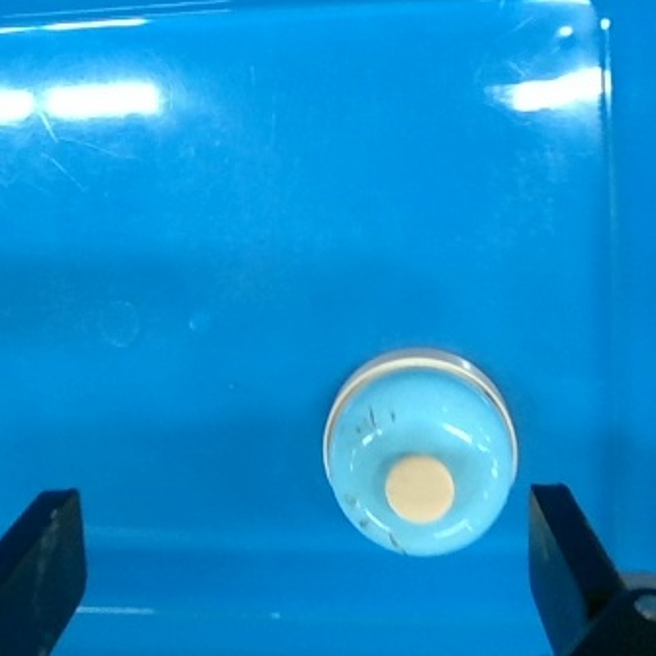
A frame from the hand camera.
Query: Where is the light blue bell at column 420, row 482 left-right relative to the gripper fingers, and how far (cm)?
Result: 3.0 to the right
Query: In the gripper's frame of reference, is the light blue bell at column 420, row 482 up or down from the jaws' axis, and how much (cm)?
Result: 2.1 down
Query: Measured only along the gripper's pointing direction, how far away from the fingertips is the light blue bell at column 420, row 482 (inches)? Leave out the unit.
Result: 2.1
